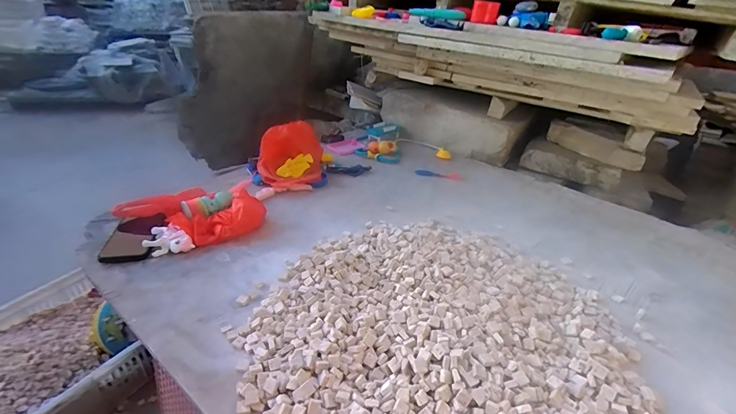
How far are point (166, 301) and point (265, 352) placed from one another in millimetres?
217

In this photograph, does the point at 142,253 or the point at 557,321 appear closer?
the point at 557,321

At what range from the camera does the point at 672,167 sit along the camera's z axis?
1.992 m

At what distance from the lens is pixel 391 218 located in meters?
0.849

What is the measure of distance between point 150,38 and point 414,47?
1.682 metres

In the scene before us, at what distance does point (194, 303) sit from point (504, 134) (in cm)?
95.0

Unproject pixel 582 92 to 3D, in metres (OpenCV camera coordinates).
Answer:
(0.556, -0.298, 0.958)

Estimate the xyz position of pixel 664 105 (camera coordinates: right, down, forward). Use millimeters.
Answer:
(707, -243, 882)

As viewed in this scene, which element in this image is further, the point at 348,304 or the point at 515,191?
the point at 515,191

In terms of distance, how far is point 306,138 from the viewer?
37.50 inches

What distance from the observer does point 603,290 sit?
2.191 feet

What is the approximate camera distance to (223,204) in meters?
0.770

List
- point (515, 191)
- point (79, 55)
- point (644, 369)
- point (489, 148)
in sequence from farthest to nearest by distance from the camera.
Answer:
point (79, 55) > point (489, 148) > point (515, 191) > point (644, 369)

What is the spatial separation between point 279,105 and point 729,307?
4.153 feet

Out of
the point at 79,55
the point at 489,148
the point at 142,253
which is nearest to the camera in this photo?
the point at 142,253

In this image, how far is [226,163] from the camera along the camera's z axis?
1.650 meters

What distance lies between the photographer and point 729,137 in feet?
3.921

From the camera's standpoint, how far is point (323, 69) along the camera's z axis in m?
1.418

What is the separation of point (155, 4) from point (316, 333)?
75.11 inches

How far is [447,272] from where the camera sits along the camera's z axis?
63.2cm

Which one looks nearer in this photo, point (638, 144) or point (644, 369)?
point (644, 369)

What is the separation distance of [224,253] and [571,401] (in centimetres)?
60.0

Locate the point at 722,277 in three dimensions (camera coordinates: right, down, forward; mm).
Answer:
(701, 139, 730)
